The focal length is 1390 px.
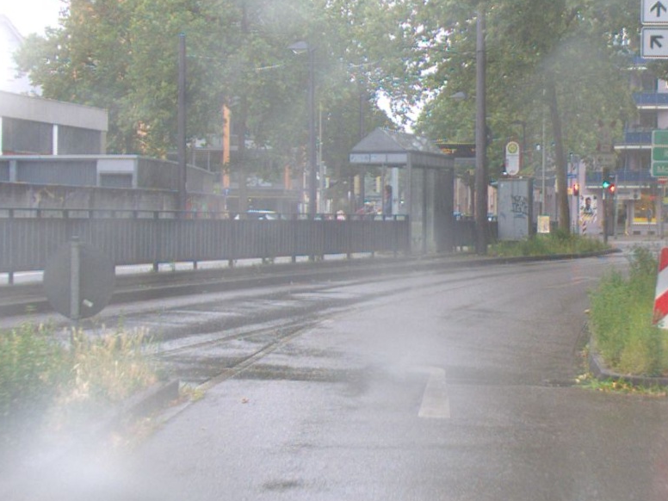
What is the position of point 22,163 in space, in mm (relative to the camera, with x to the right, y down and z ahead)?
(-9151, -2491, 42371)

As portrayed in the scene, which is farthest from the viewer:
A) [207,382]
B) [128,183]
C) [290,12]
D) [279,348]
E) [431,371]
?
[290,12]

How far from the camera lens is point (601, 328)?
1363cm

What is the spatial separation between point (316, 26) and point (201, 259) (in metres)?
39.7

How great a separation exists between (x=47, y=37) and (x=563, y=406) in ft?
218

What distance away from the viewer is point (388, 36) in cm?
5018

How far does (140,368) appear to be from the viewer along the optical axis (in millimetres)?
11336

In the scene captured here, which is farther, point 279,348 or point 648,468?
point 279,348

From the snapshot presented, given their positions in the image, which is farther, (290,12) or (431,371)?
(290,12)

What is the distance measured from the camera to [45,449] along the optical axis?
7622 mm

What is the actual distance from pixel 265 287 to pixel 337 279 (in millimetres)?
3506

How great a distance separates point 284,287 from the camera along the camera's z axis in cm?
2625

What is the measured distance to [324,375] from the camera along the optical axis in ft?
44.1

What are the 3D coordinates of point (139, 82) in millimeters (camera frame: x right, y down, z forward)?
(-8970, -7455, 65739)

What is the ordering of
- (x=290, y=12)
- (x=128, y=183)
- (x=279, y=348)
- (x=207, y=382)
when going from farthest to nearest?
(x=290, y=12) > (x=128, y=183) > (x=279, y=348) > (x=207, y=382)

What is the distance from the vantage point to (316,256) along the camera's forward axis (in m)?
30.2

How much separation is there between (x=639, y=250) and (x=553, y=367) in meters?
1.39

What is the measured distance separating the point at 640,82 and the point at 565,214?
5.65 meters

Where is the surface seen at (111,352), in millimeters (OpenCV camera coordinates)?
(-1658, 729, 10691)

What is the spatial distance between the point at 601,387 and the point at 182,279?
1226 cm

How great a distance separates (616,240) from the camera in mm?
13381

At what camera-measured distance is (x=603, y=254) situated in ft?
44.2

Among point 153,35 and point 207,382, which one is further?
point 153,35
